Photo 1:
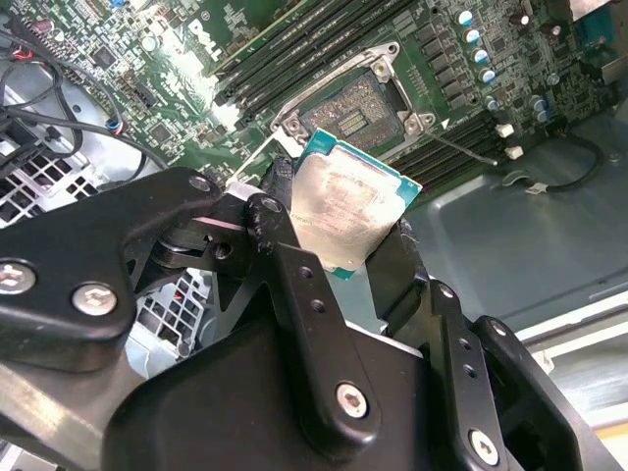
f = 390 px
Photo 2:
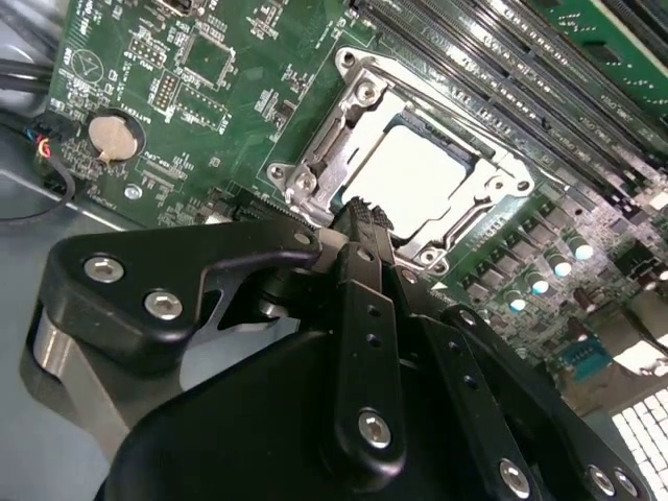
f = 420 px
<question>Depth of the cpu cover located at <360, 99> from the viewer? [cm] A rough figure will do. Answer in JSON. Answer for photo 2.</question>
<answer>{"answer_cm": 16}</answer>
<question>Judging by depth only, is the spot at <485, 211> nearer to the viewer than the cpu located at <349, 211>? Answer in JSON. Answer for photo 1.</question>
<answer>{"answer": false}</answer>
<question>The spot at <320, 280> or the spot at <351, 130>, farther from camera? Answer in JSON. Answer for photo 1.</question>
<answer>{"answer": "spot at <351, 130>"}</answer>
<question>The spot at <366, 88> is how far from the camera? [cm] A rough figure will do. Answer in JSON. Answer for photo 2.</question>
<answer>{"answer_cm": 16}</answer>
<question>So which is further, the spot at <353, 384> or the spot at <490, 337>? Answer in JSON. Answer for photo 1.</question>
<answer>{"answer": "spot at <490, 337>"}</answer>
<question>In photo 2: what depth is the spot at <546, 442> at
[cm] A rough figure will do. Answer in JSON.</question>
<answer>{"answer_cm": 9}</answer>
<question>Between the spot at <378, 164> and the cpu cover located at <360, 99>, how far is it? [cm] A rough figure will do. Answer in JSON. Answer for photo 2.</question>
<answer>{"answer_cm": 3}</answer>
